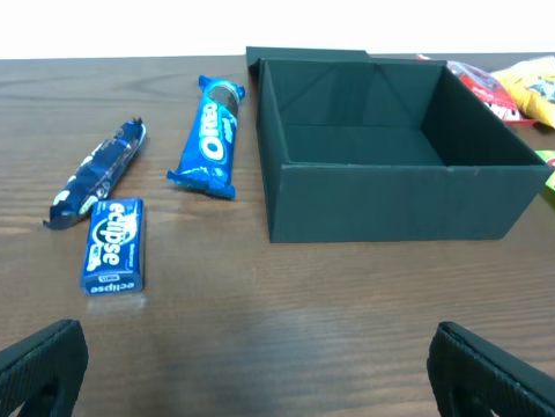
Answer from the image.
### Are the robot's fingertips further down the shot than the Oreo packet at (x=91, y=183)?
Yes.

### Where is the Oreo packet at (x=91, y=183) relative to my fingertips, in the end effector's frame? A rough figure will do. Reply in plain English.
It's 135mm to the left, 45mm down and 216mm forward in the gripper's frame.

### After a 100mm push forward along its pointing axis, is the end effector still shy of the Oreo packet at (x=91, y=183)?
yes

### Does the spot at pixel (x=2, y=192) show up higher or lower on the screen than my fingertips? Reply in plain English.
In the 2D image, the spot at pixel (x=2, y=192) appears higher than the fingertips.

